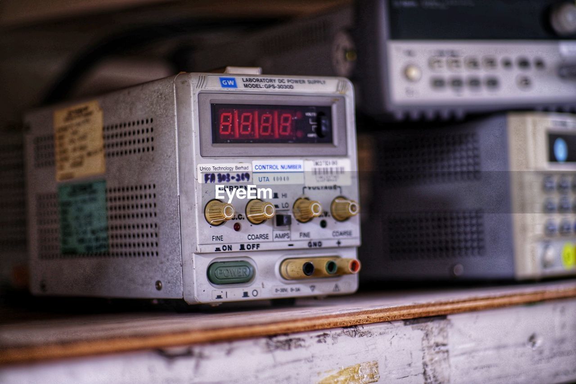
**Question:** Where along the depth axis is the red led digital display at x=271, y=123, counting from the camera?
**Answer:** 30.1 inches

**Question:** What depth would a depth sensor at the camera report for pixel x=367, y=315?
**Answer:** 27.3 inches

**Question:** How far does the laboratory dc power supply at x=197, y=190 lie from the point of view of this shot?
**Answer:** 28.8 inches

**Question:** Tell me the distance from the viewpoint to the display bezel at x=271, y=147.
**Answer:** 30.0 inches

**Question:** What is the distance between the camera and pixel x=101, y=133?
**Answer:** 31.9 inches

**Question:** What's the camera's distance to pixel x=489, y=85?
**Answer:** 34.8 inches

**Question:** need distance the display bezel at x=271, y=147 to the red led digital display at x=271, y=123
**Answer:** 0.7 inches

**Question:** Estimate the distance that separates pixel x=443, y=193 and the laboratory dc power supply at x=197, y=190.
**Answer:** 10.9 inches

